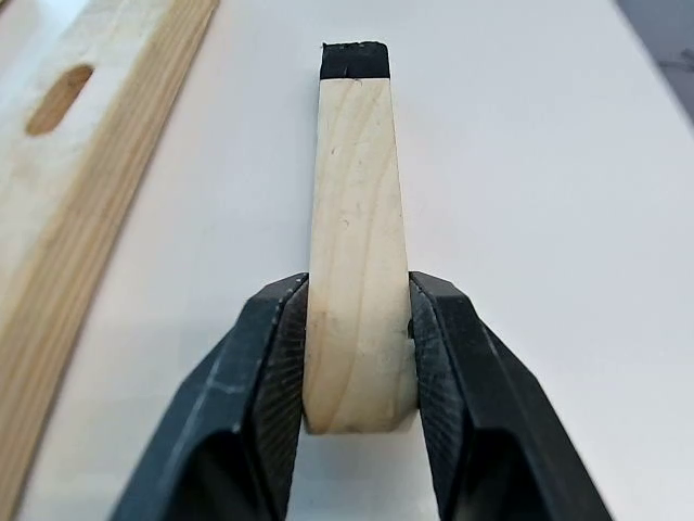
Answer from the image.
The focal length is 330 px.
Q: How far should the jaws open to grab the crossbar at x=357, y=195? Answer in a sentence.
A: The crossbar at x=357, y=195 is approximately 3 cm in width.
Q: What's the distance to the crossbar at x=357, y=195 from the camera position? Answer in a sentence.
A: The range from the camera to the crossbar at x=357, y=195 is 11 cm.
